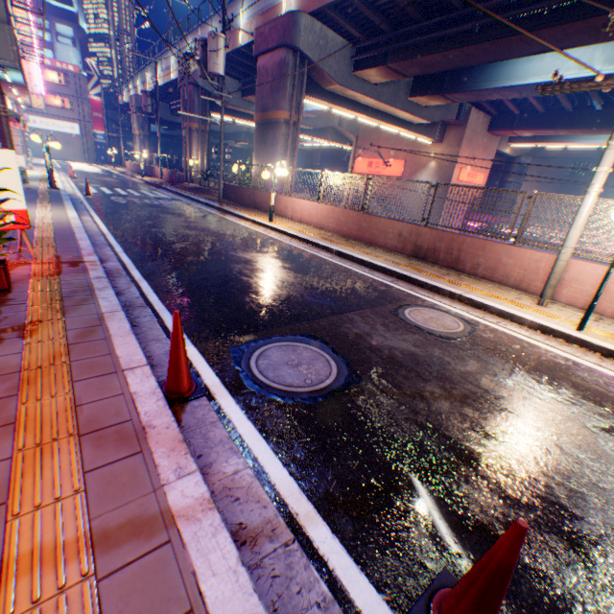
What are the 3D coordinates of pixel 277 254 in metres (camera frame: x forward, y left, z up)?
(8.82, 0.84, 1.50)

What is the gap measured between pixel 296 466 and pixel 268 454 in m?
0.25

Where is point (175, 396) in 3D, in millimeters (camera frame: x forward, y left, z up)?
(2852, 1225, -833)

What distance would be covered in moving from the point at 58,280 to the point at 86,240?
9.17 feet

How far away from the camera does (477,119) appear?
1017 inches

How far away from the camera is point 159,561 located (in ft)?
5.05

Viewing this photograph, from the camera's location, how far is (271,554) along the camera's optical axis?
1.81m

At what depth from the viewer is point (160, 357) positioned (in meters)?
3.47

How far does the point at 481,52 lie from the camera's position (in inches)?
516

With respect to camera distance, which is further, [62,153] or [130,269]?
[62,153]

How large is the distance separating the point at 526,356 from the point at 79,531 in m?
5.58

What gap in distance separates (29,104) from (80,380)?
28.6 m

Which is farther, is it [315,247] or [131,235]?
[315,247]

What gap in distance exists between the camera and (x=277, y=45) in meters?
15.9

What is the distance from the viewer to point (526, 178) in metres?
43.1

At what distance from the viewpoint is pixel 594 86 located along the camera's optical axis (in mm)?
5707

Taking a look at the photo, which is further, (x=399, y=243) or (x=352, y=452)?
(x=399, y=243)

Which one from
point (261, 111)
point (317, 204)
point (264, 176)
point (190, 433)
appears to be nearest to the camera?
point (190, 433)

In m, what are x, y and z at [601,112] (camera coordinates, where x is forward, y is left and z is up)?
(21.58, -20.67, 13.65)

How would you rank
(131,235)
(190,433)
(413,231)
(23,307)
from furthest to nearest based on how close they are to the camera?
(413,231), (131,235), (23,307), (190,433)

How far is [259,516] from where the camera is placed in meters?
2.00

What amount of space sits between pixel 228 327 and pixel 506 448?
3483 millimetres

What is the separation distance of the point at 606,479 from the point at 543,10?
15.2 metres
